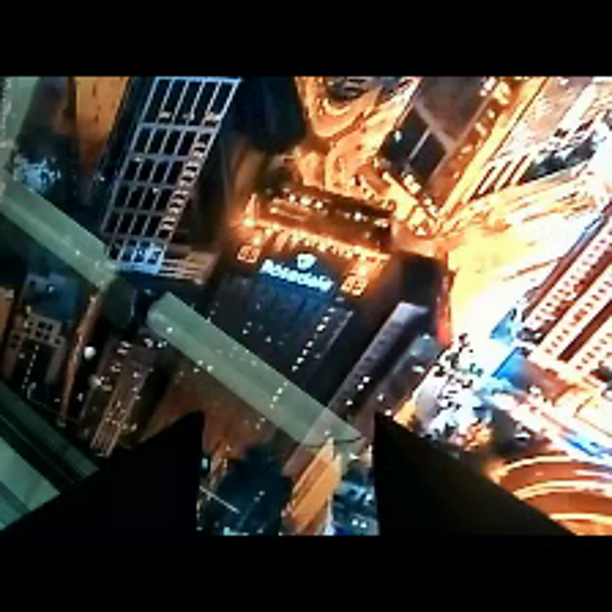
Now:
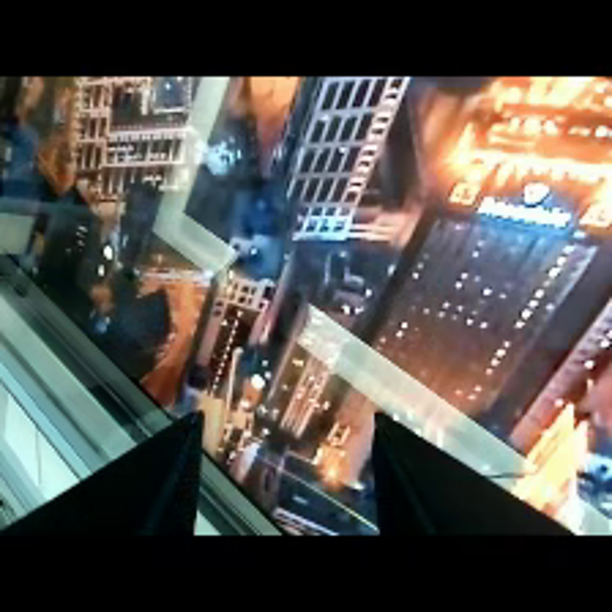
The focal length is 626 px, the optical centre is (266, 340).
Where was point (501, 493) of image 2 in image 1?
on the gripper
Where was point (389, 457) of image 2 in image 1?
on the gripper
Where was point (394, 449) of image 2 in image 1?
on the gripper
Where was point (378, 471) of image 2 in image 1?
on the gripper
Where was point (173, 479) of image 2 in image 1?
on the gripper
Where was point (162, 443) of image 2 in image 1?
on the gripper
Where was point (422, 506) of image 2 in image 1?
on the gripper
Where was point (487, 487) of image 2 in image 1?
on the gripper
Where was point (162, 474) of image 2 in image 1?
on the gripper
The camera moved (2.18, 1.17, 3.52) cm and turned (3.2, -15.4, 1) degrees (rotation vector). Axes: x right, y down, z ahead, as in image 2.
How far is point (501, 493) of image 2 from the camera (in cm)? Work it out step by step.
Match in image 1: it moves with the camera, so can't triangulate
Depth by eye ~ 12.5 cm
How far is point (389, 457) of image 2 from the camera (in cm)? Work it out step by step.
Match in image 1: it moves with the camera, so can't triangulate
Depth by eye ~ 15.2 cm
